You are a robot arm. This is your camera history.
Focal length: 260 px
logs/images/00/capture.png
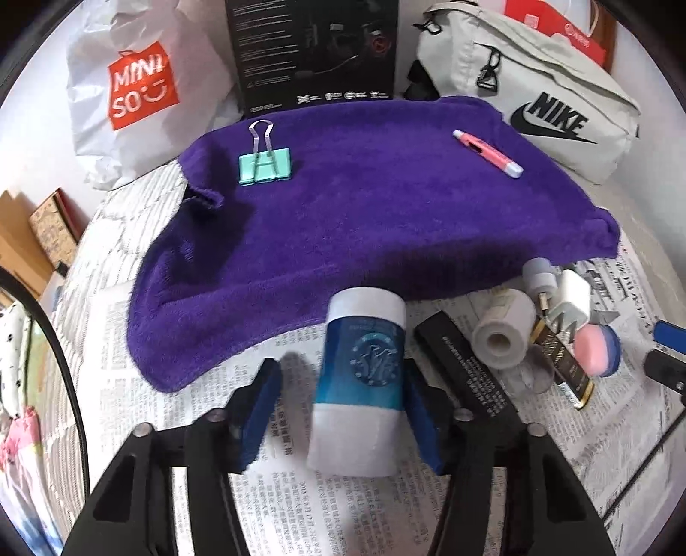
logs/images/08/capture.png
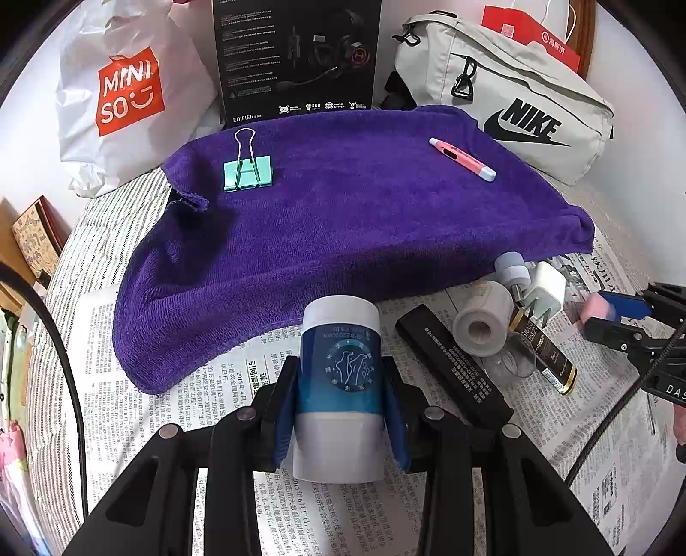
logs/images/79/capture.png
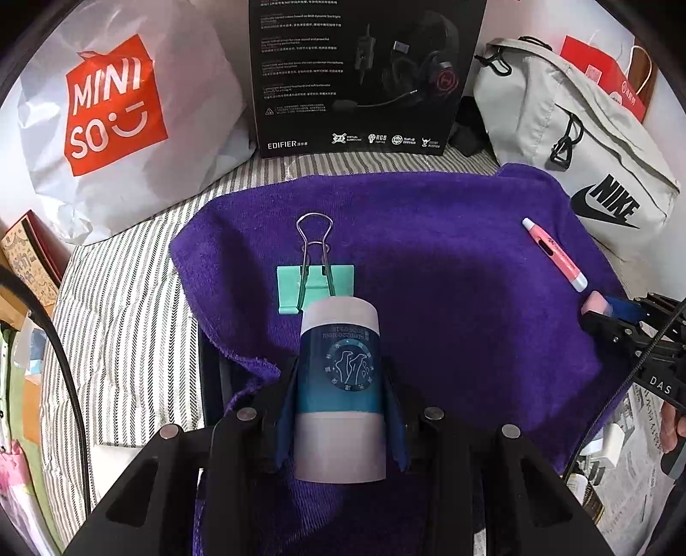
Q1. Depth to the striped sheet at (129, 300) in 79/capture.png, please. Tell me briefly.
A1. About 150 millimetres from the camera.

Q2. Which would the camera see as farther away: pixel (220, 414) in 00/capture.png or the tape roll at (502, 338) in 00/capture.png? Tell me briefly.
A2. I'd go with the tape roll at (502, 338) in 00/capture.png.

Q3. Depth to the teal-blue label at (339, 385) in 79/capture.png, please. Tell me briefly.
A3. Maybe 90 millimetres.

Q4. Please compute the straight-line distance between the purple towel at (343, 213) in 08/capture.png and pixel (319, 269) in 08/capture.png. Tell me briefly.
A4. Looks like 83 millimetres.

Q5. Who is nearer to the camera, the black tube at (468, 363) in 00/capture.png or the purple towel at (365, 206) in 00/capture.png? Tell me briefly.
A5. The black tube is the nearer one.

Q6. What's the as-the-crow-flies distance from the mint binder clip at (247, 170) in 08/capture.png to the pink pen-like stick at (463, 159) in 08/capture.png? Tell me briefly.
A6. It's about 217 millimetres.

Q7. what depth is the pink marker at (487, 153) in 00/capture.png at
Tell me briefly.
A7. Around 208 millimetres.

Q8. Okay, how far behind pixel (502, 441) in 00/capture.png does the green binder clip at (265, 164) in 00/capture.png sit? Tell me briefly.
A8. About 127 millimetres further away.

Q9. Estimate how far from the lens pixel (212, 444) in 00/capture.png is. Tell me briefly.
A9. About 62 millimetres from the camera.

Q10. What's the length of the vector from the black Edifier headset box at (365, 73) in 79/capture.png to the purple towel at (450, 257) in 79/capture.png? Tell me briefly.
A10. Around 180 millimetres.

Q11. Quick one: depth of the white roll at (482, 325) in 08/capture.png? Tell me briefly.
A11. 116 millimetres.

